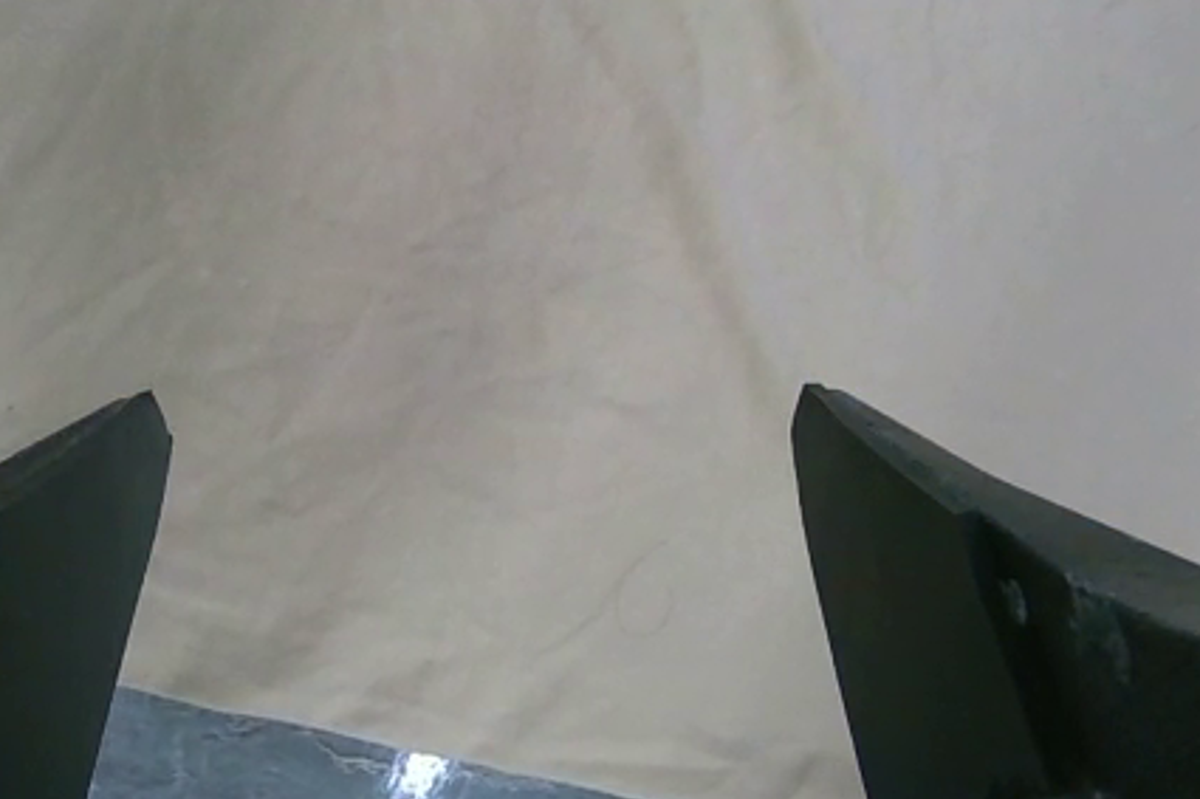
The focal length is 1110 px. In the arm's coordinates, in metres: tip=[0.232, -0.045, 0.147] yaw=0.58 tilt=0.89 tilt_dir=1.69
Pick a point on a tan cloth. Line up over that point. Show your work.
Tan cloth: pixel (532, 38)
Spot straight below the gripper: (212, 307)
Gap right in the image ≈ 0.088 m
Gap up in the image ≈ 0.068 m
Image right, in the arm's axes = (cos(yaw), sin(yaw)) = (cos(0.58), sin(0.58)) = (0.836, 0.548)
Image up, in the arm's axes = (-sin(yaw), cos(yaw)) = (-0.548, 0.836)
Move = gap right * image right + gap up * image up = 0.088 * (0.836, 0.548) + 0.068 * (-0.548, 0.836) = (0.036, 0.105) m
Goal = tip + move = (0.232, -0.045) + (0.036, 0.105) = (0.268, 0.060) m
Distance to move = sqrt(0.036^2 + 0.105^2) = 0.111 m
Lined up already (within 0.02 m)? 0.111 >= 0.02, so no
